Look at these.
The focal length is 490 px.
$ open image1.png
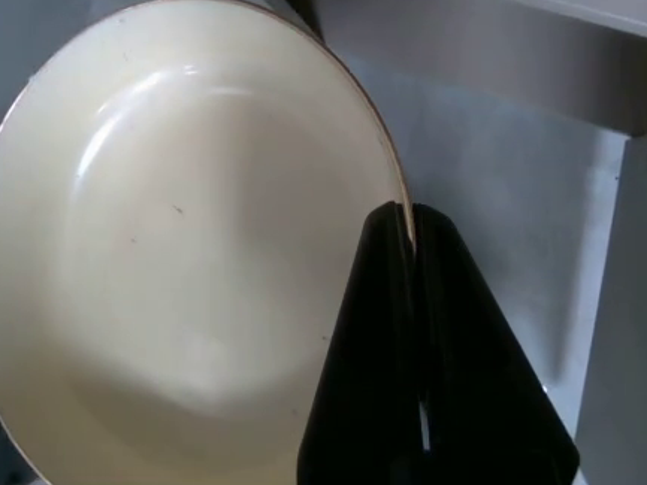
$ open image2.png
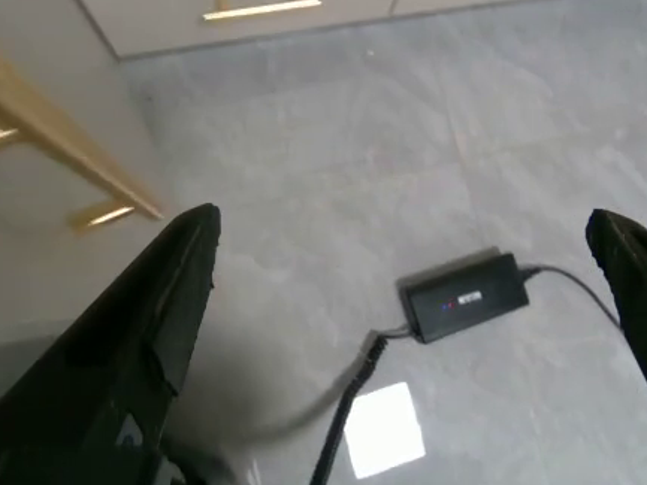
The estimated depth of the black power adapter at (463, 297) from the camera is 32.6 in.
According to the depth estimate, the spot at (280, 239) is 33.0 in from the camera.
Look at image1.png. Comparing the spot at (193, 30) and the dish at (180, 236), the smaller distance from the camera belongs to the spot at (193, 30).
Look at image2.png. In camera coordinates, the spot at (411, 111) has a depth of 35.1 in.
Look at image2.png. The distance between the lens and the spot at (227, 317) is 32.0 in.
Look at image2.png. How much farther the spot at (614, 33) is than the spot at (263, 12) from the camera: 13.1 in.
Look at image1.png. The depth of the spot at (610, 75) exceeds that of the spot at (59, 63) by 14.6 in.
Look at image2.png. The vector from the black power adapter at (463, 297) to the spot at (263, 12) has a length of 21.4 in.
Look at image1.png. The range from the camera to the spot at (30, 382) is 7.3 in.
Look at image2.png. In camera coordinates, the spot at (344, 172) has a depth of 34.0 in.
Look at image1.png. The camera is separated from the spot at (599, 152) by 25.9 in.
